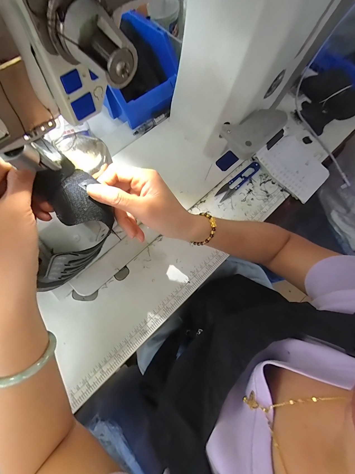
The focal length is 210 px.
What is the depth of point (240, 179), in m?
0.432
